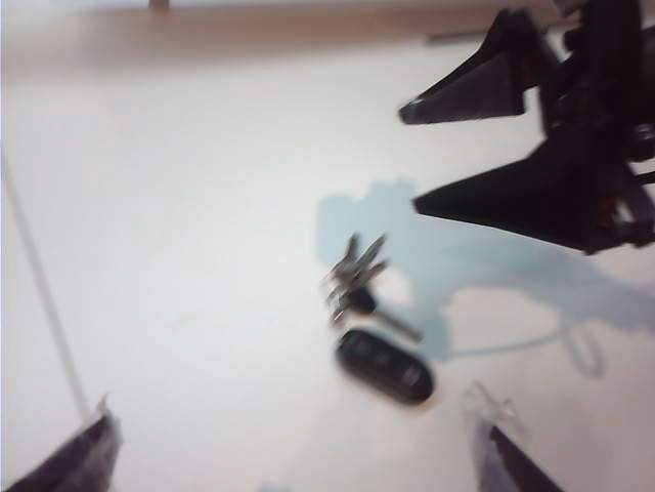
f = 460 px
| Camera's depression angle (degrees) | 49 |
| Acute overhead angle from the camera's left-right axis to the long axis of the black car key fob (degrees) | 27 |
